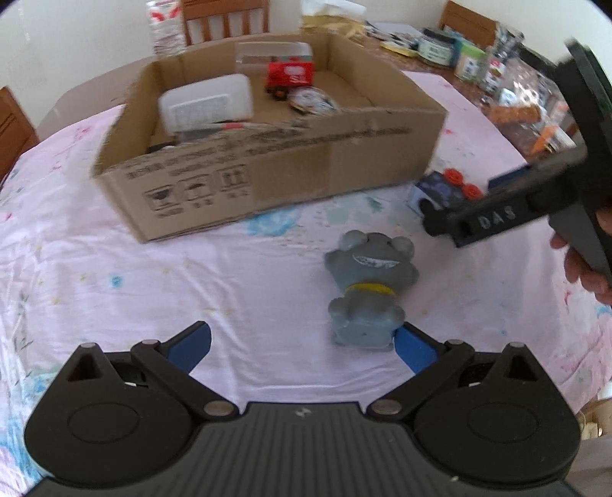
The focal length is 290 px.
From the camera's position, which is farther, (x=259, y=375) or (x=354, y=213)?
(x=354, y=213)

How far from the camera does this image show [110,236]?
202 mm

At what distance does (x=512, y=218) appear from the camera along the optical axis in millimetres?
119

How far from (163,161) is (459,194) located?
8.36 inches

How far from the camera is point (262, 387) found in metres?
0.15

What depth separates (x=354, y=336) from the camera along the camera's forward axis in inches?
5.64

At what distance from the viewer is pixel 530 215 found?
4.45 inches

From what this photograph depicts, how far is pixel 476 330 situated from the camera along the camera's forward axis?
16.7cm

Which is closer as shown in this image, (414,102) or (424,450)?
(424,450)

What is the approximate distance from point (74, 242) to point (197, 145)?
0.16m

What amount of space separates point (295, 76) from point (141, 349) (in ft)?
0.95

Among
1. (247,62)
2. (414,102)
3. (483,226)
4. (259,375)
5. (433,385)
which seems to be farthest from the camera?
(247,62)

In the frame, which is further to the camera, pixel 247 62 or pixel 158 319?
pixel 247 62

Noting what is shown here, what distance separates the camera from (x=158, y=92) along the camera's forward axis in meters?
0.28

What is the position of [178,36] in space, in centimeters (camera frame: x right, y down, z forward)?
(-22.2, -39.1, 35.5)

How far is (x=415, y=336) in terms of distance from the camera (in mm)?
113

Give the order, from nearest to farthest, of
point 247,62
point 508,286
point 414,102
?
point 508,286
point 414,102
point 247,62

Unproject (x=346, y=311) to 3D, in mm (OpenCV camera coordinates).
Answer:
(21, 27, 137)

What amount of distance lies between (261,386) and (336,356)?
0.05m

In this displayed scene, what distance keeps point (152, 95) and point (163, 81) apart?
5.2 centimetres

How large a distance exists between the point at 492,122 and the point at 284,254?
14.55 inches

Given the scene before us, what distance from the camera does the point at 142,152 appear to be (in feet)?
0.73

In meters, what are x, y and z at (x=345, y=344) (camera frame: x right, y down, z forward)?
(0.025, 0.053, 0.165)
